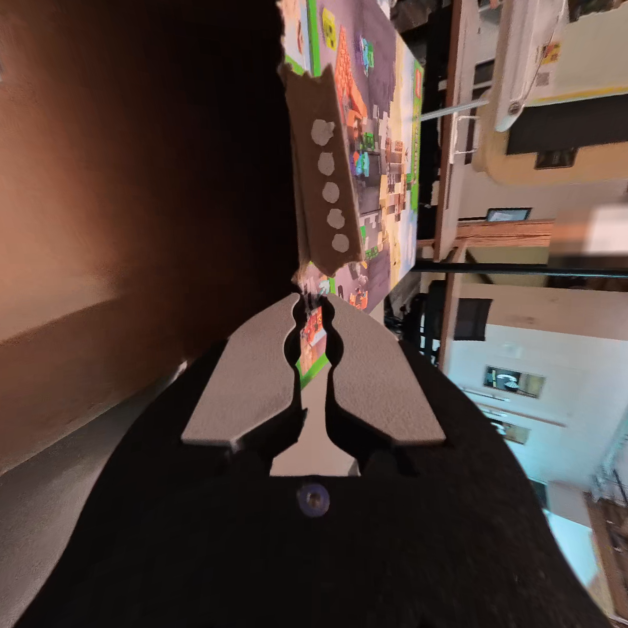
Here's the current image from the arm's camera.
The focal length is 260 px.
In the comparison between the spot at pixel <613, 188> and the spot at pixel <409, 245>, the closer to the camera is the spot at pixel <409, 245>.
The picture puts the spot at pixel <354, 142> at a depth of 15 centimetres.
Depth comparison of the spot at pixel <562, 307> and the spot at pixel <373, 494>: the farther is the spot at pixel <562, 307>.
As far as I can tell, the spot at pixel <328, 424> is 8 centimetres from the camera.
